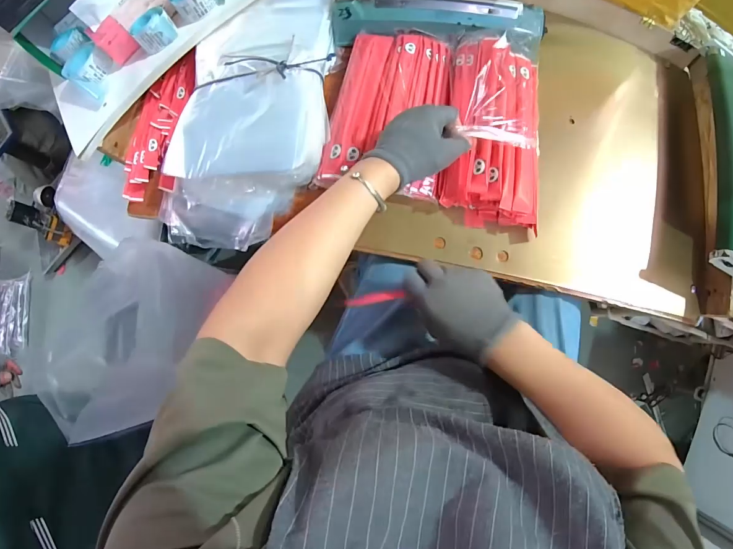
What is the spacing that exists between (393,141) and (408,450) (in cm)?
28.4

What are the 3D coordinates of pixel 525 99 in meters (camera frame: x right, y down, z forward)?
(0.195, -0.230, 0.418)

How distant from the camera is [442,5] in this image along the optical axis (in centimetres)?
42.4

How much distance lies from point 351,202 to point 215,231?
253 millimetres

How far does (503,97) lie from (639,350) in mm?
913

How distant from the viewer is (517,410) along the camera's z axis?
32.4 centimetres

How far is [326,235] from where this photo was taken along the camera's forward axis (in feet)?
0.981

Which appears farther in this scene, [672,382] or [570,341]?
[672,382]

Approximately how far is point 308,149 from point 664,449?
0.500 meters

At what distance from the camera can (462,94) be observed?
41.9 centimetres

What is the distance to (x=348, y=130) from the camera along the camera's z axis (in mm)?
449

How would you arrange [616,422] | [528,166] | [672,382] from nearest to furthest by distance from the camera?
[616,422]
[528,166]
[672,382]

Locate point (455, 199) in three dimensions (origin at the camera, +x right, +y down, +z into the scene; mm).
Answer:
(103, -89, 431)

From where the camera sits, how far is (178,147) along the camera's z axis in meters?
0.433

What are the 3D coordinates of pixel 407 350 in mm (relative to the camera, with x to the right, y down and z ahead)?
(47, 90, 438)

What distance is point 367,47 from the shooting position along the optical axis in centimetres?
46.2

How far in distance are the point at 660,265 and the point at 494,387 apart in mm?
325

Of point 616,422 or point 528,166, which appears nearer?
point 616,422

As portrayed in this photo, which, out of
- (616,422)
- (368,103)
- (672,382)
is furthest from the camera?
(672,382)

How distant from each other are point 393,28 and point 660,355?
114.4 centimetres

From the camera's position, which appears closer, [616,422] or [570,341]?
[616,422]

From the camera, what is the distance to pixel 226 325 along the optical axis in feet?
0.874

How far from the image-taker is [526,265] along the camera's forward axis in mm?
454
